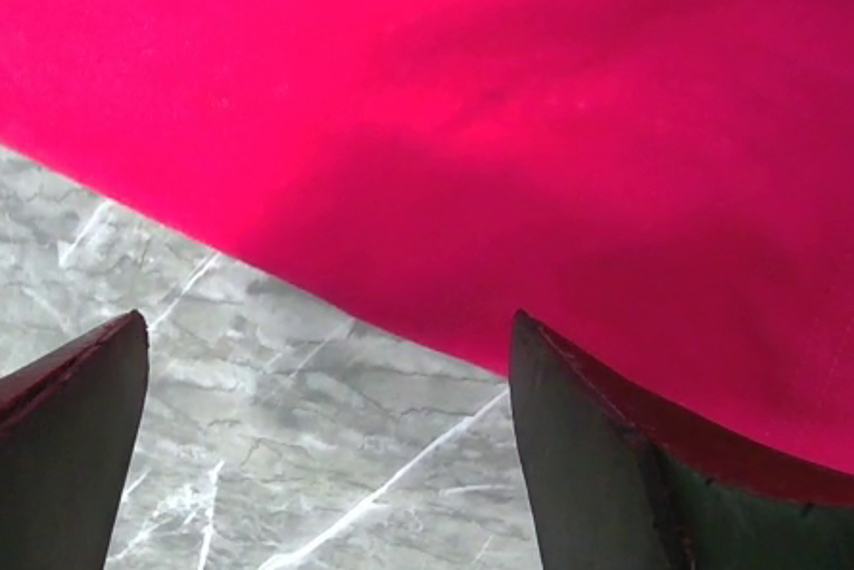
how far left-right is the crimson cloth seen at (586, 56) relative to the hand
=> 5.0 cm right
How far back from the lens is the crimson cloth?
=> 14.5 cm
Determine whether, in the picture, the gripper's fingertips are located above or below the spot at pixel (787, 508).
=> above
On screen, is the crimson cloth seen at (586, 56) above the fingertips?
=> yes
